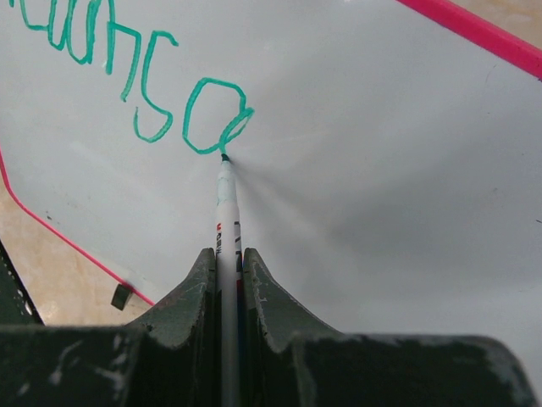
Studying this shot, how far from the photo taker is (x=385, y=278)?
18.3 cm

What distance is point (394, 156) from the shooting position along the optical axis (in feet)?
0.484

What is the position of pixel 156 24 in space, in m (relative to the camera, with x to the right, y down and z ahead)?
(-0.050, -0.079, 0.157)

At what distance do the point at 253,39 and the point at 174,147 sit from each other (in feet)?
0.256

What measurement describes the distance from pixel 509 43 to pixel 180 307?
11.8 centimetres

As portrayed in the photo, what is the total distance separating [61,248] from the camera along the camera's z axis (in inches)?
14.15

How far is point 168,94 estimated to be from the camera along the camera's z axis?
0.580 ft

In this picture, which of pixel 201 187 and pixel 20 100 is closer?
pixel 201 187

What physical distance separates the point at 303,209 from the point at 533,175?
0.293 feet

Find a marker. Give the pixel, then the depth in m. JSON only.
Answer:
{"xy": [226, 195], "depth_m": 0.155}

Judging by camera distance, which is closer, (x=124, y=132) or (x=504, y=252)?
(x=504, y=252)

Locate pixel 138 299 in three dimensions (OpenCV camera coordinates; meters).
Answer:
(-0.124, 0.090, 0.333)

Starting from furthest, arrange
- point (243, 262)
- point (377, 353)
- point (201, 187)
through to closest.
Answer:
point (201, 187), point (243, 262), point (377, 353)

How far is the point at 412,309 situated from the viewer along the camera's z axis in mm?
185

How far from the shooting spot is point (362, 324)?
0.210 meters

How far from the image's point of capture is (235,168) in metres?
0.183

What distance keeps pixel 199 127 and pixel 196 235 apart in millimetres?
80

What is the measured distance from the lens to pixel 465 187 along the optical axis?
0.468ft
